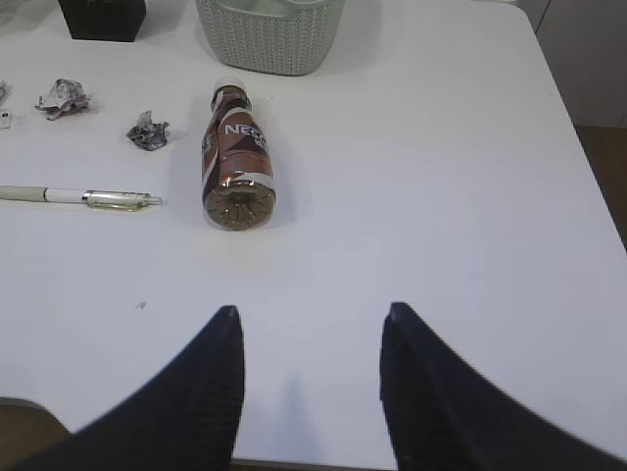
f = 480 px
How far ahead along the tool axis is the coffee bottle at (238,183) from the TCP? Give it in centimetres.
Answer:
24.3 centimetres
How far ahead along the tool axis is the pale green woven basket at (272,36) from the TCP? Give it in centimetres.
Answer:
42.6 centimetres
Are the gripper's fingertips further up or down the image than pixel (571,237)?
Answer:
down
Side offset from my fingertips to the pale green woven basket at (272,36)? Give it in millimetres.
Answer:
30 millimetres left
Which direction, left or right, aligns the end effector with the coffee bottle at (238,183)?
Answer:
left
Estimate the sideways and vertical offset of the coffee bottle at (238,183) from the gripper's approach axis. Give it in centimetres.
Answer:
5.0 centimetres left, 5.5 centimetres down
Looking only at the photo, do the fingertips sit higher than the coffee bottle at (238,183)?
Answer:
no
